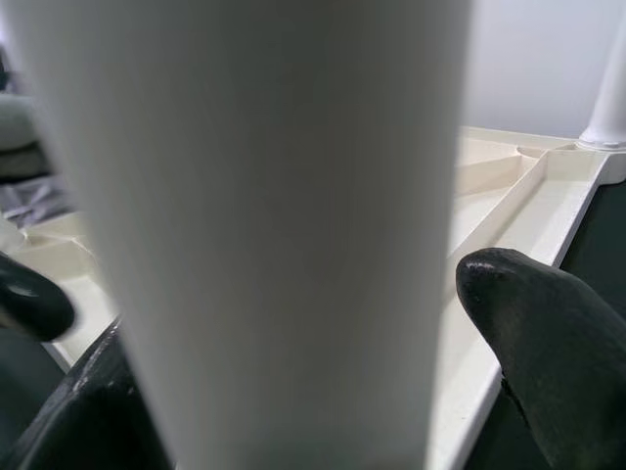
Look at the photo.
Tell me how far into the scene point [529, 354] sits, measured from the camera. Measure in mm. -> 70 millimetres
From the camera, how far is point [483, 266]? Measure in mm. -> 87 millimetres
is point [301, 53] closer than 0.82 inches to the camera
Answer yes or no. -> no
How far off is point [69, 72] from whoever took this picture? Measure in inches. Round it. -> 2 inches
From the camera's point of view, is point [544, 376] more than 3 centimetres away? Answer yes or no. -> yes
